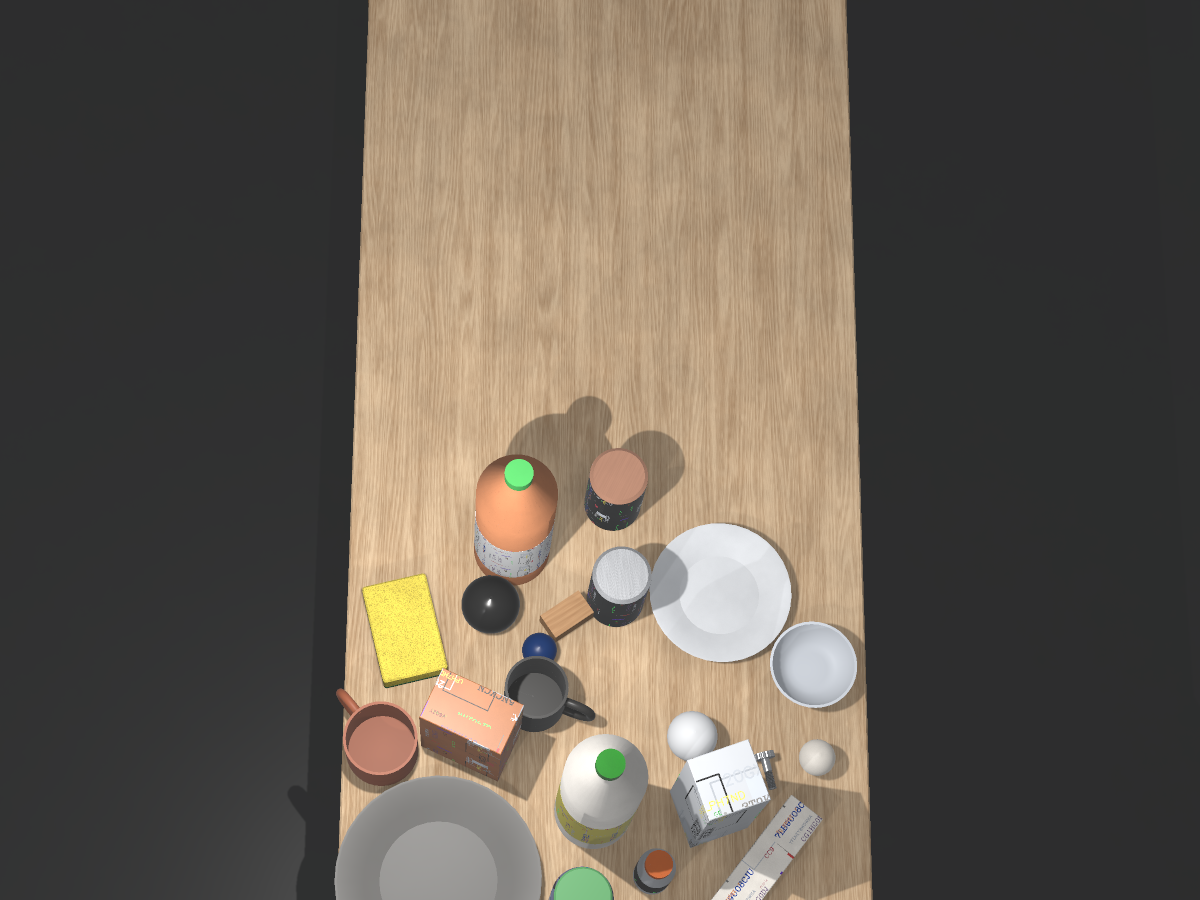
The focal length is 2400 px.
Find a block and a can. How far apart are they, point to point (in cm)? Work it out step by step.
Block: pixel (566, 616), depth ≈ 273.0 cm
Can: pixel (619, 586), depth ≈ 264.7 cm
Gap across the image ≈ 7.1 cm
Depth gap = 273.0 - 264.7 = 8.3 cm
Total distance = √(gap across the image² + depth gap²) = √(7.1² + 8.3²) = 10.9 cm
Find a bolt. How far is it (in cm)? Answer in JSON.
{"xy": [767, 767], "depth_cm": 270.4}
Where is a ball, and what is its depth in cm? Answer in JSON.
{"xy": [817, 757], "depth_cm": 268.7}
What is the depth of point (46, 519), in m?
3.680
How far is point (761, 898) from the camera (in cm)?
264.1
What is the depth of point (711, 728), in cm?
268.2
